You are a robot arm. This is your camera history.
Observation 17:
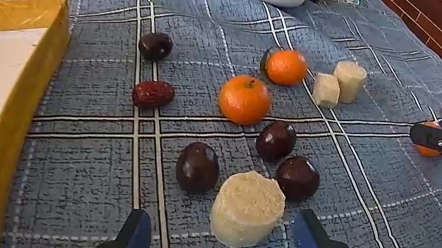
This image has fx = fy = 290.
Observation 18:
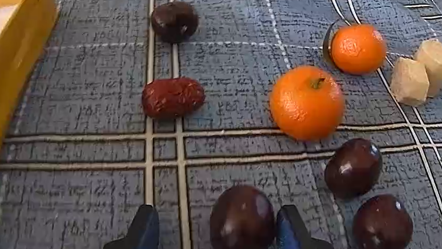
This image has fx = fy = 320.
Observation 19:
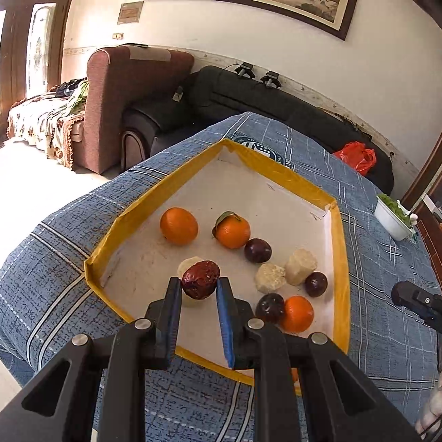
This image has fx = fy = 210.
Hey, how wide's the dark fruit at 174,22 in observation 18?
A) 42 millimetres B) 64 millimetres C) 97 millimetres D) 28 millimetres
D
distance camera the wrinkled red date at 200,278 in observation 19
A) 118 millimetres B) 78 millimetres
A
